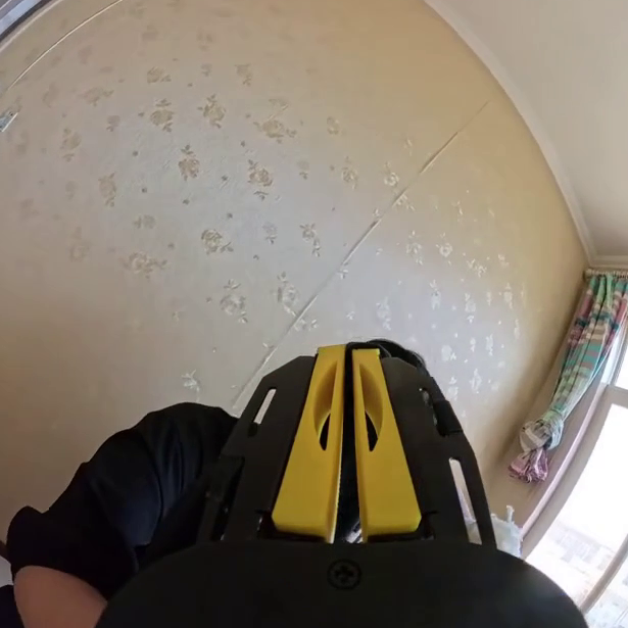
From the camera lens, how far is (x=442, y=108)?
1000 millimetres

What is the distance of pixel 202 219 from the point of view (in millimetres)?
763

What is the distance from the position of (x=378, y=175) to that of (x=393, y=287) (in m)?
0.401

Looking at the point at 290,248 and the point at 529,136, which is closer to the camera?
the point at 290,248

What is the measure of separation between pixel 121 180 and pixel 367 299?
2.780 feet

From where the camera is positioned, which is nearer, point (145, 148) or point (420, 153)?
point (145, 148)

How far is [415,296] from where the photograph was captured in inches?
40.52

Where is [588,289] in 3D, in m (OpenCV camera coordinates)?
(1.990, -0.264, 1.492)

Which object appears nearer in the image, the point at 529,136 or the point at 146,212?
the point at 146,212

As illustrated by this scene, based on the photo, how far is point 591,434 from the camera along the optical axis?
114.2cm

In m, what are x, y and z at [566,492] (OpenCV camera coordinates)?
(1.521, 1.037, 1.062)

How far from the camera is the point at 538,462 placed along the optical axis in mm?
1143

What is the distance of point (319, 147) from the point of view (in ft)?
2.798

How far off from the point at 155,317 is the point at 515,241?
158.2 cm

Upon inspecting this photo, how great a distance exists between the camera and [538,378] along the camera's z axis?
4.748 feet

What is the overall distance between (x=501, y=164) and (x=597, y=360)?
1316mm

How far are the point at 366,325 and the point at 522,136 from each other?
1486mm

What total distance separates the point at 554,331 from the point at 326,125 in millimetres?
1807

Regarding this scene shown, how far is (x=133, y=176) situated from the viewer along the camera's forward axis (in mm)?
685

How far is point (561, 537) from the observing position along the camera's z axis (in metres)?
0.917

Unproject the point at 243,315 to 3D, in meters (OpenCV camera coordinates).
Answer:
(-0.205, 0.000, 0.824)
